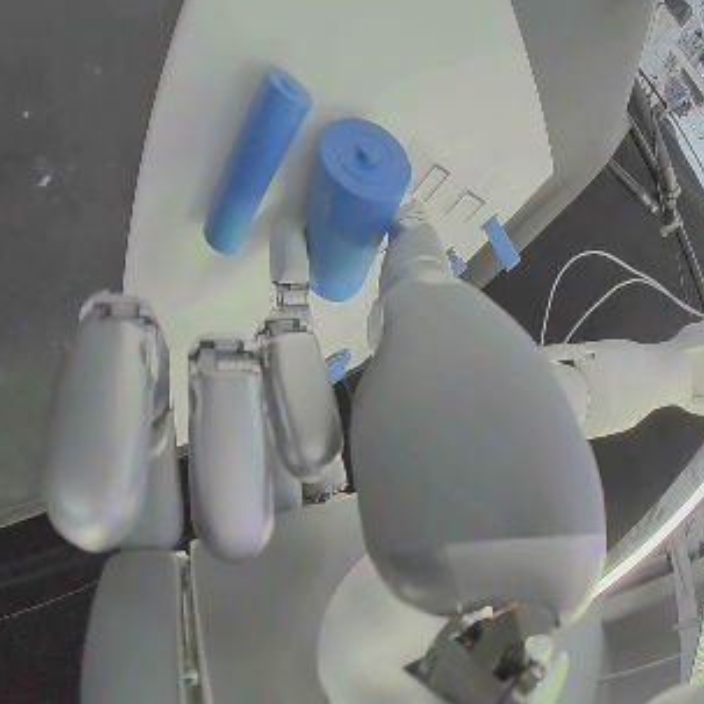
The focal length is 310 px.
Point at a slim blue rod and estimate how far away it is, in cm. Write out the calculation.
Pixel: (254, 161)
Endpoints: (211, 244), (293, 77)
Size in pixels = √((293 - 211)² + (244 - 77)²) = 186 px
True size ≈ 4.9 cm
Depth = focal length · true size / size in pixels = 310 · 4.9 / 186 = 8.2 cm
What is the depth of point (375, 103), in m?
0.105
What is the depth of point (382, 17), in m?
0.078
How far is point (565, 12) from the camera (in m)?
0.112
